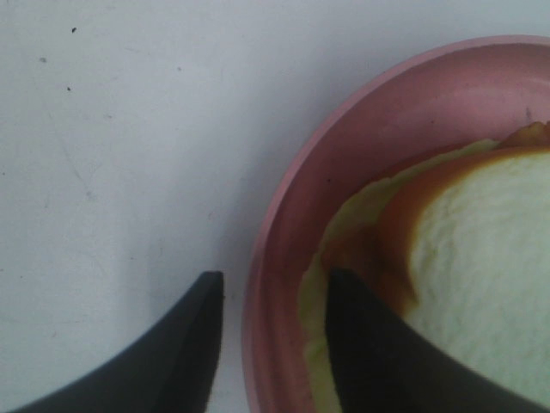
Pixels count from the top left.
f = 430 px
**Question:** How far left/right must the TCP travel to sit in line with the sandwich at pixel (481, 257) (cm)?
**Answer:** right: 6.5

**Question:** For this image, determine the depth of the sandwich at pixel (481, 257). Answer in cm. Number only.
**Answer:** 13.6

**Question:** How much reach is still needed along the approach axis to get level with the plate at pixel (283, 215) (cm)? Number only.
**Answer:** 4.1

